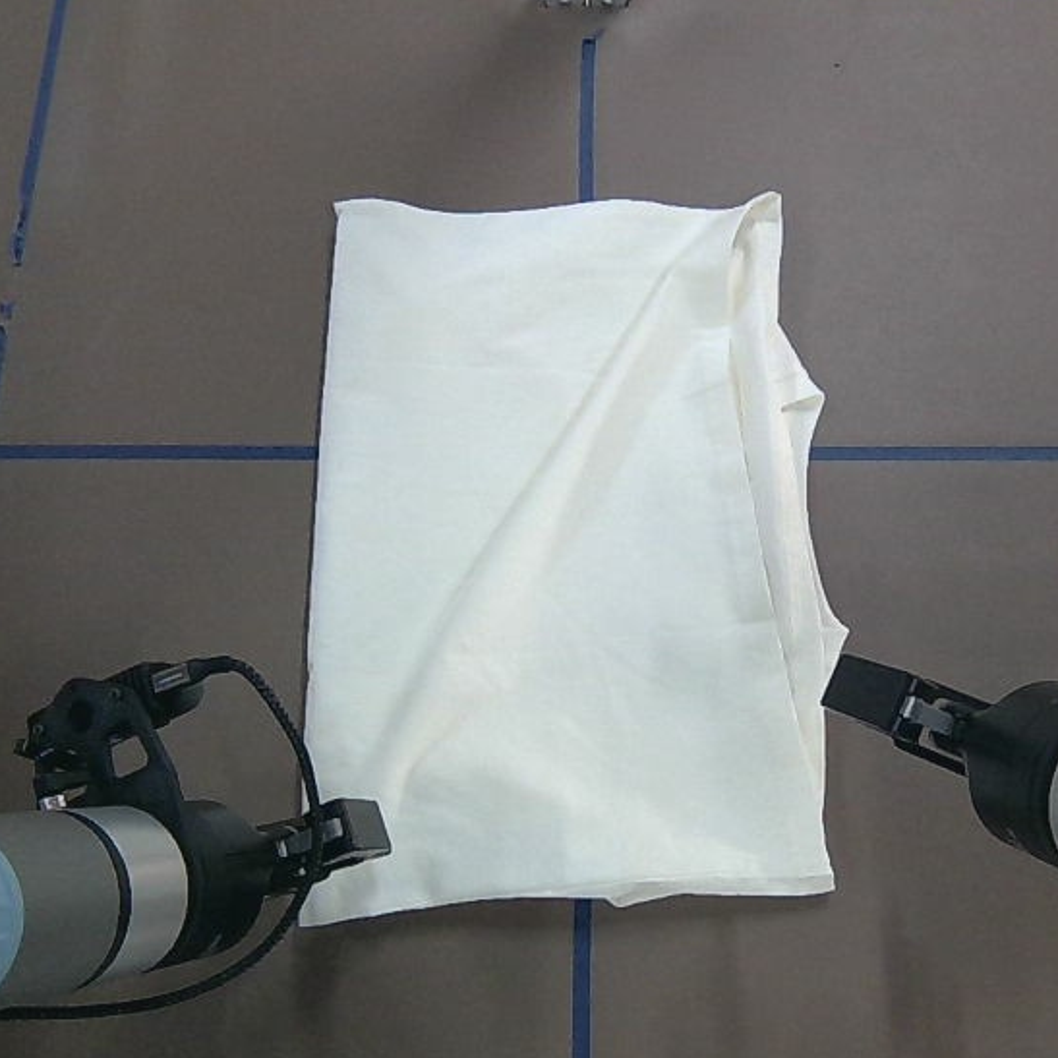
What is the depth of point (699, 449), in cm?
89.6
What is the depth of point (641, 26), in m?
1.025
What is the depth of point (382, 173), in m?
0.979
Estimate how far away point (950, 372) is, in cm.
92.6
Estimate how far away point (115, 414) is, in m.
0.902
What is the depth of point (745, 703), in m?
0.828
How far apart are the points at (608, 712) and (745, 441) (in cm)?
20.8
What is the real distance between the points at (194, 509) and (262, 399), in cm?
8.8
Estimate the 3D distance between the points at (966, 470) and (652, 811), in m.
0.315
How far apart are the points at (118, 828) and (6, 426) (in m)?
0.444
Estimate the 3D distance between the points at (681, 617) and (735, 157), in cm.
36.1
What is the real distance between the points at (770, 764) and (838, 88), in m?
0.528
